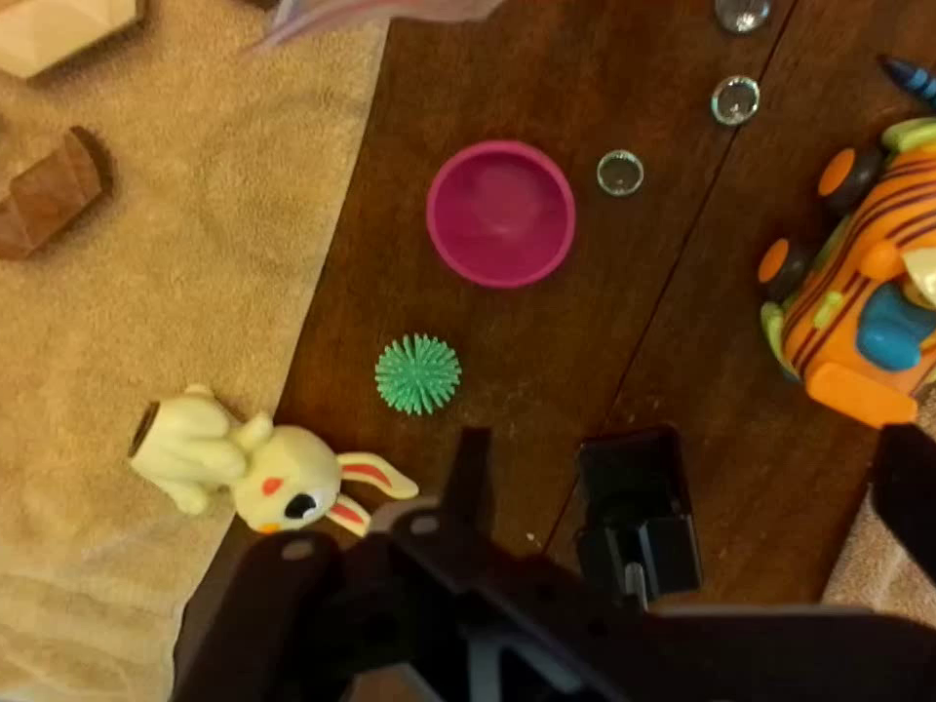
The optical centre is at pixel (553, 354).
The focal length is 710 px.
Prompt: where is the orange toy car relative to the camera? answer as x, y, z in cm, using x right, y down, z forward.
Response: (13.2, -3.0, 25.8)

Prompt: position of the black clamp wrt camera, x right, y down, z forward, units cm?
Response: (3.7, 7.3, 32.4)

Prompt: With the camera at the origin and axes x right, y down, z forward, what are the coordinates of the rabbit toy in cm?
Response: (-13.0, 5.7, 34.7)

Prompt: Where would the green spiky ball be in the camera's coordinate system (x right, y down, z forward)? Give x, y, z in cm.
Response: (-6.3, 0.9, 33.3)

